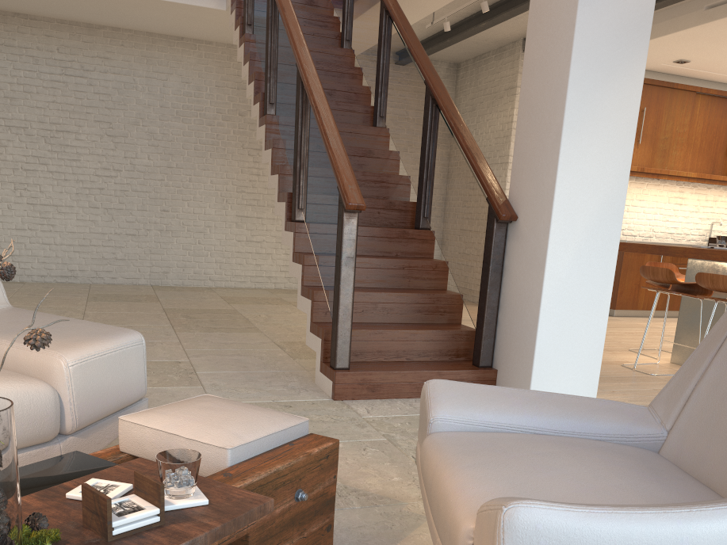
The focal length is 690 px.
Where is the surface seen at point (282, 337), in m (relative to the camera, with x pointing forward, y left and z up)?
(5.57, 0.65, -0.52)

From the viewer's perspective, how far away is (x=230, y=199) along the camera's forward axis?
8873 millimetres

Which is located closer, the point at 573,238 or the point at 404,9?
the point at 573,238

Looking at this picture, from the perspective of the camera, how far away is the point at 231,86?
8.78 meters

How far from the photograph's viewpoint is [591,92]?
11.9ft

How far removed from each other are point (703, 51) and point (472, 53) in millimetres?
2743

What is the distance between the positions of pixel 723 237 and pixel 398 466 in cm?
369

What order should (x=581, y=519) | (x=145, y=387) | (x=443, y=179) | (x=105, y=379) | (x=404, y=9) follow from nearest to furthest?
(x=581, y=519), (x=105, y=379), (x=145, y=387), (x=443, y=179), (x=404, y=9)

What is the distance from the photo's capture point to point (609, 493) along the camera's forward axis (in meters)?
1.42

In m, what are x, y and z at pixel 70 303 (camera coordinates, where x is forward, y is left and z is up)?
(6.66, 2.80, -0.30)

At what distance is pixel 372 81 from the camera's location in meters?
6.06

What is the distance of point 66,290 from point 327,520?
6568 mm

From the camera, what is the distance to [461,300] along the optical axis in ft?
14.6

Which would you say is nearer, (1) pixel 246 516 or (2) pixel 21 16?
(1) pixel 246 516

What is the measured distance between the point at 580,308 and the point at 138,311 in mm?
4223

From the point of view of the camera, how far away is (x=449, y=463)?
1.59 m

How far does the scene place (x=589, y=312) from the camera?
3772mm

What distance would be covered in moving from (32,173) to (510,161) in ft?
17.9

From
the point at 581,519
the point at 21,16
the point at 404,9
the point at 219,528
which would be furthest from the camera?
the point at 21,16

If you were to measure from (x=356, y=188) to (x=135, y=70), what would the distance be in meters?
5.66

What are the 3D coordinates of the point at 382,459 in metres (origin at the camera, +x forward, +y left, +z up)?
(2.80, -0.08, -0.77)

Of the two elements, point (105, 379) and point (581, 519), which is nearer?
point (581, 519)

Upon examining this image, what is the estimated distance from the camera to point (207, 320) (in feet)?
20.3
